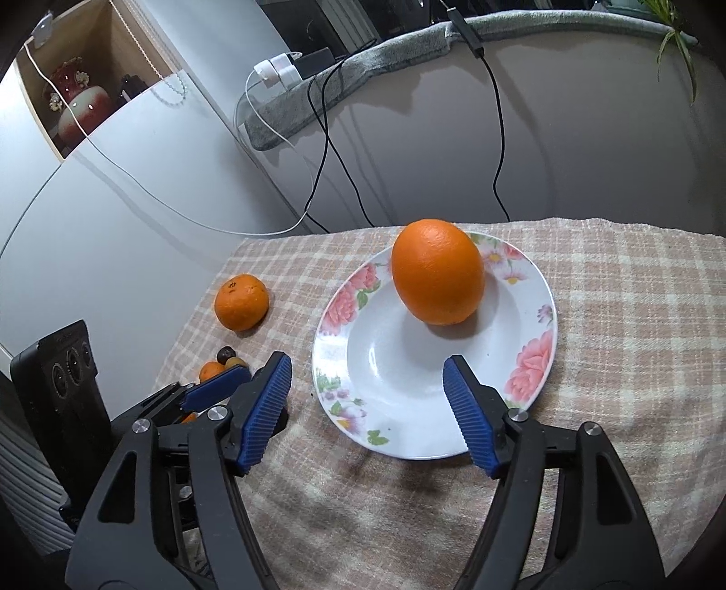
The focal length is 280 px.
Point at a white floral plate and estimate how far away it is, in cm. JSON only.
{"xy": [376, 359], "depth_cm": 21.7}
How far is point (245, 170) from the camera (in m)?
0.533
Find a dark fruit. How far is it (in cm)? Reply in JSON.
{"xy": [225, 353], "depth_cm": 30.3}
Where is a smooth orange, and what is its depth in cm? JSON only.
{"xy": [437, 267], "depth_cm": 16.8}
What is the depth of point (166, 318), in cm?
41.8
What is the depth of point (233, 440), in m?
0.065
